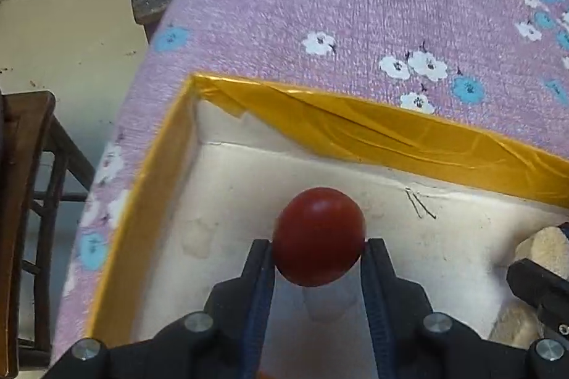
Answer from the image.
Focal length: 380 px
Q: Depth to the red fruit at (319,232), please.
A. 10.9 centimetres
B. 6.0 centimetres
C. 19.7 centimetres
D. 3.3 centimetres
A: A
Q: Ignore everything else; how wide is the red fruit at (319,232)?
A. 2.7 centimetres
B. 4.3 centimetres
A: A
